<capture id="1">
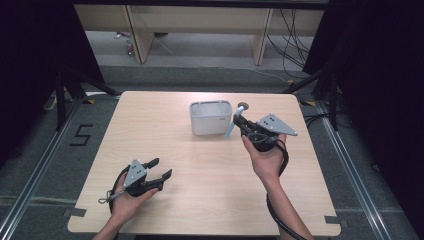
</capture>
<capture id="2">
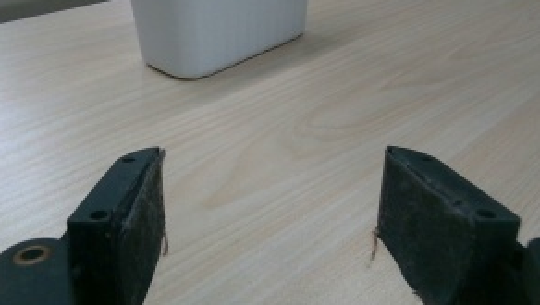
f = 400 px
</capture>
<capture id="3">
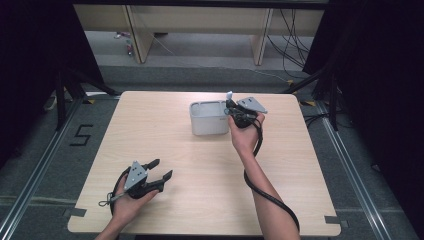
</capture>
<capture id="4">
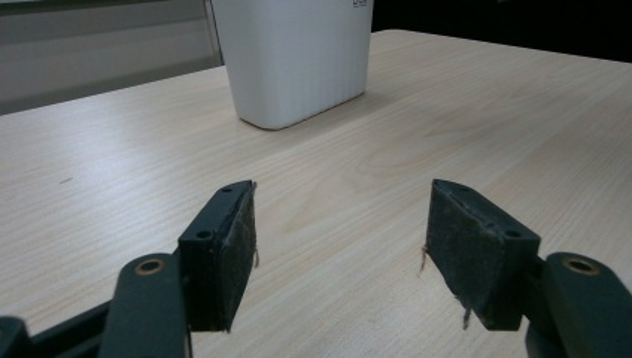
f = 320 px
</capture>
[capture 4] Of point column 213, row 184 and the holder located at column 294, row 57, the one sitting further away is the holder located at column 294, row 57.
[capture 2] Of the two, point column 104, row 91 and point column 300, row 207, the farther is point column 104, row 91.
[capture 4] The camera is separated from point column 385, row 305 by 14 cm.
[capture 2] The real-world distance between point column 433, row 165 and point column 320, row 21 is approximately 33 cm.
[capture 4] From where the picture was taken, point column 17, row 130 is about 31 cm away.
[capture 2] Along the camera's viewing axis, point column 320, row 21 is 39 cm out.
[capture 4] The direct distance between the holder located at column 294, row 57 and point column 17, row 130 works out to 28 cm.
